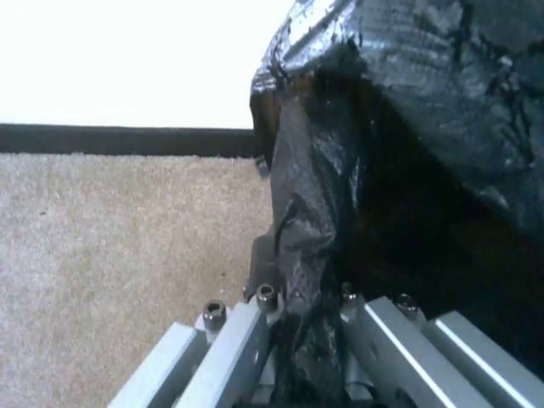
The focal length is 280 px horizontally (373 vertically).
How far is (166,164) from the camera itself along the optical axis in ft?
1.818

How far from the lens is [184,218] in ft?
1.671

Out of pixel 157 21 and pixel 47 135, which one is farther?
pixel 47 135

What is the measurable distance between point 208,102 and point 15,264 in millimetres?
374

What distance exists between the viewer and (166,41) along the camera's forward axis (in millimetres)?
420

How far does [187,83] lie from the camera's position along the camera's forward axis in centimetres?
47.1

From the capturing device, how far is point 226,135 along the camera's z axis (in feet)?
1.787

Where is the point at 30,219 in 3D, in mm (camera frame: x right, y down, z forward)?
(-421, 17, 480)

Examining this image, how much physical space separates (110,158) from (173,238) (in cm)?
19.4

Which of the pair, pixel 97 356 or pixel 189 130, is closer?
pixel 97 356

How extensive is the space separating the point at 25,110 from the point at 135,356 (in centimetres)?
38.8

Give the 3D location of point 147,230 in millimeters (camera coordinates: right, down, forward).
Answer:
(-220, 33, 491)

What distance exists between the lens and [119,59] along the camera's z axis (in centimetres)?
43.5

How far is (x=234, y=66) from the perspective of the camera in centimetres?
45.5

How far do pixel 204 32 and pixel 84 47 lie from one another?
0.185m

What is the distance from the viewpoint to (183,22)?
40.4cm

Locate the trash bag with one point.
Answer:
(363, 170)
